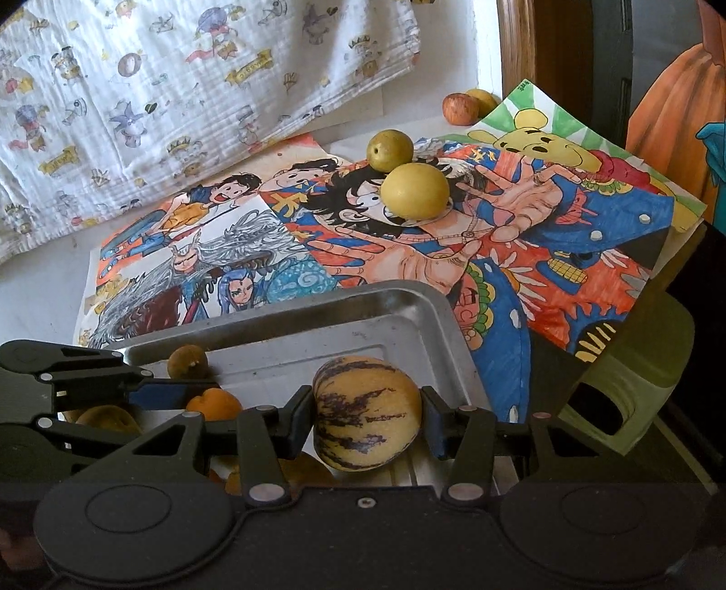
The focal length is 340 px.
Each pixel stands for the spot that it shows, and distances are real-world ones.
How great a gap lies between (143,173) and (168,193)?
5.6 centimetres

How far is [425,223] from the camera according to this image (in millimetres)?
306

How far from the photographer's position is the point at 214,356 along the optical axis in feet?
0.73

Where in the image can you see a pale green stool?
(635, 390)

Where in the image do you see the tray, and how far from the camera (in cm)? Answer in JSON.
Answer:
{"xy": [408, 327], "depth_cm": 21.5}

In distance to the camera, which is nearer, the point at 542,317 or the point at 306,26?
the point at 542,317

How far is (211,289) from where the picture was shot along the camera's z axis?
0.27m

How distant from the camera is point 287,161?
18.44 inches

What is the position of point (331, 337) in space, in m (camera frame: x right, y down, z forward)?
(-0.023, 0.016, 0.220)

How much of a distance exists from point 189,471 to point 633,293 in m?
0.27

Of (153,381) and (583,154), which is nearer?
(153,381)

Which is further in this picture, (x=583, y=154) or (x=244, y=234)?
(x=583, y=154)

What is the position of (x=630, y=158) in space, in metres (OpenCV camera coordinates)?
(0.404, -0.237, 0.360)

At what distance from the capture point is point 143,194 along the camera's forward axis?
39.9 centimetres

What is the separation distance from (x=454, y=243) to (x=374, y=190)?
0.13 metres

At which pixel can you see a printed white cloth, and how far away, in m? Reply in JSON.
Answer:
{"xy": [181, 91], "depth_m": 0.331}

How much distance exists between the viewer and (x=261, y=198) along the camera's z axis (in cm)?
38.0

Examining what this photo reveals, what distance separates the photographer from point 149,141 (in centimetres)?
35.3

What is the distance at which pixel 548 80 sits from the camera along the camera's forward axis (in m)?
0.44

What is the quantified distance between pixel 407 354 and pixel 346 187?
0.836ft
